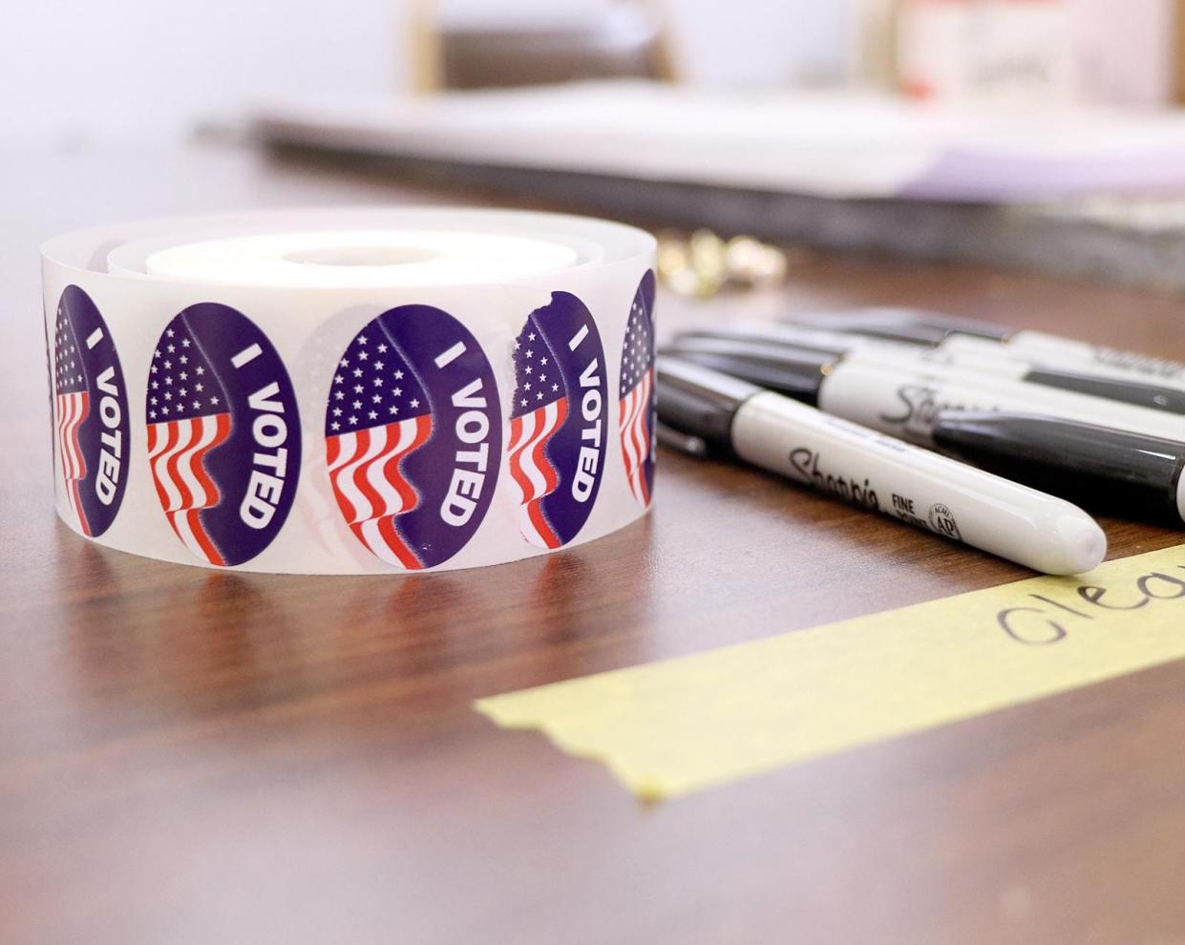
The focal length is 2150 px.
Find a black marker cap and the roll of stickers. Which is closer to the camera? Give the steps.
Black marker cap: at (903, 325), depth ≈ 49.2 cm
Roll of stickers: at (349, 388), depth ≈ 36.2 cm
Comparison: 36.2 < 49.2
Closer: roll of stickers
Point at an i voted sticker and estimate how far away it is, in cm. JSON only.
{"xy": [412, 436], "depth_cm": 36.4}
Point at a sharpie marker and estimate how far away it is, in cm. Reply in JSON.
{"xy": [877, 469], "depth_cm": 39.7}
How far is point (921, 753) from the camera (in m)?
0.307
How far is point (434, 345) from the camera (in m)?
0.364
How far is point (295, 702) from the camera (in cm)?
32.3
